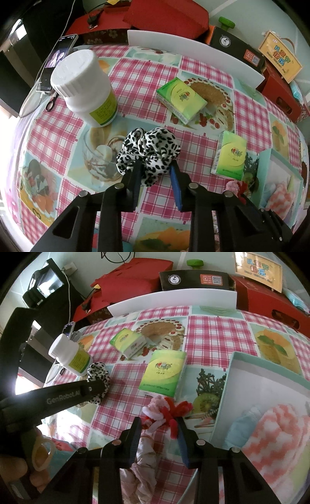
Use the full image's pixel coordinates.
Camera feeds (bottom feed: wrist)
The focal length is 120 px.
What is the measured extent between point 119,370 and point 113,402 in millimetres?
59

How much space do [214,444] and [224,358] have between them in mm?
116

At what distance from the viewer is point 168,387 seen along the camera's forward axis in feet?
0.430

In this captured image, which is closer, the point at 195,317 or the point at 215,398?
the point at 215,398

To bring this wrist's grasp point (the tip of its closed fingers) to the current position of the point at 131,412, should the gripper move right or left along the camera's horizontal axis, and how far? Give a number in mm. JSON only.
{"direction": "left", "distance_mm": 36}

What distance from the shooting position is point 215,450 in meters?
0.065

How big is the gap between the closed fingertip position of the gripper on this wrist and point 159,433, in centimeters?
1.7

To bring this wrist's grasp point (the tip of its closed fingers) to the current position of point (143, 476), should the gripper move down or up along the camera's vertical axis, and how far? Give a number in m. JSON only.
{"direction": "down", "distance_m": 0.046}

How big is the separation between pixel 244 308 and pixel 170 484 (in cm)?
44.3

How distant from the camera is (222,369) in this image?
0.142 meters

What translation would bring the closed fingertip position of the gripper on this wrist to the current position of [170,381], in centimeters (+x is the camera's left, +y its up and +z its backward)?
(-1.3, 4.4, -0.4)

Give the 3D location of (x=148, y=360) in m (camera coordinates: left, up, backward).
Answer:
(0.014, 0.045, -0.186)

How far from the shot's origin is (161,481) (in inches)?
4.15

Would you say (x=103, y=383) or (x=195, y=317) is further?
(x=195, y=317)

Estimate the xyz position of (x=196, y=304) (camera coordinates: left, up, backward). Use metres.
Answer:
(-0.101, 0.220, -0.242)

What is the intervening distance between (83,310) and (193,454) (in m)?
0.597

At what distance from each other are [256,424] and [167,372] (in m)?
0.115

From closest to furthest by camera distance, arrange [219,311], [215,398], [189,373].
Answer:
[215,398], [189,373], [219,311]

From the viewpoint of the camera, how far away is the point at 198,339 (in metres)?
0.175

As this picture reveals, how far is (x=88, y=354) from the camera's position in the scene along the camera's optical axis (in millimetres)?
222

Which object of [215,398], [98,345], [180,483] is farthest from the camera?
[98,345]

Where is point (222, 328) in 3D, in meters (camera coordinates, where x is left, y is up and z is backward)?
(-0.117, 0.108, -0.169)

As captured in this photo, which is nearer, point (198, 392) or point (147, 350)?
point (198, 392)

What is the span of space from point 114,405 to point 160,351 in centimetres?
10.2

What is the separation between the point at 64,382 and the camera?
25.0 cm

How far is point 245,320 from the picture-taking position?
161 mm

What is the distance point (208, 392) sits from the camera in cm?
13.7
